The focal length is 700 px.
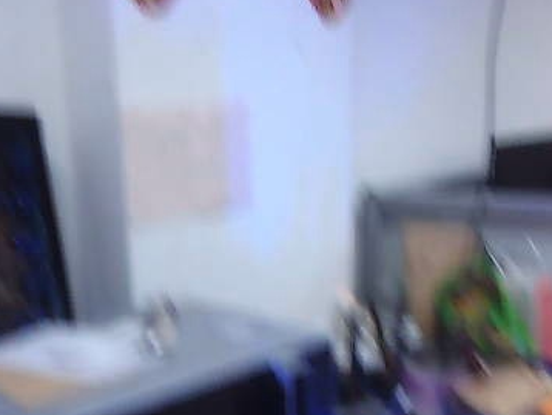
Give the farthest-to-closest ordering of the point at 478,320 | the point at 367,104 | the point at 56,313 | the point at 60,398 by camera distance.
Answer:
the point at 367,104 > the point at 478,320 > the point at 56,313 > the point at 60,398

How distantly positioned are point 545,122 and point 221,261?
4.608 ft

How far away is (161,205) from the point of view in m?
1.242

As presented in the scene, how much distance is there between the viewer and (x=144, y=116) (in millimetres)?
1203

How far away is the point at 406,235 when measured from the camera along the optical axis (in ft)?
5.358

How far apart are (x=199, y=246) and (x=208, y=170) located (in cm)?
14.3

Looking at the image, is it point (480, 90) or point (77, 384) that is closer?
point (77, 384)

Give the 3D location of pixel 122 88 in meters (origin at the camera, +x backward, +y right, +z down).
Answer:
(-1.170, -0.255, -0.197)

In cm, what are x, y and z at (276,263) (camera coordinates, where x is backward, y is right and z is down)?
(-146.2, 0.2, 11.6)

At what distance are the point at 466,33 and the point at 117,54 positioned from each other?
1.135 m

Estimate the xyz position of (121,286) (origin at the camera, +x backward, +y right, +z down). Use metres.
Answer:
(-1.233, -0.278, 0.141)

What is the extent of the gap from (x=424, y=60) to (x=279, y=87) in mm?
592

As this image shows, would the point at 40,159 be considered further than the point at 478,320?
No

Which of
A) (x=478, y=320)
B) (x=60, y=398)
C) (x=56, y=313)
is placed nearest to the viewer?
(x=60, y=398)

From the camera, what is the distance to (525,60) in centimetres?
219.8

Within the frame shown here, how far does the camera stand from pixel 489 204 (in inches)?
60.03

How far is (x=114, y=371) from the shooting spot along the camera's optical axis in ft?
2.635

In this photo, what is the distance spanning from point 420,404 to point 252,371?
0.517 meters

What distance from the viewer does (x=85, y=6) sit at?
120.4cm

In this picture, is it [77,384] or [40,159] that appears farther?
[40,159]

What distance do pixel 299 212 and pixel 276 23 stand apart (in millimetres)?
381

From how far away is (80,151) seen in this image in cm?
127.6

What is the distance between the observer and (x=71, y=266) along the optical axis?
1334mm
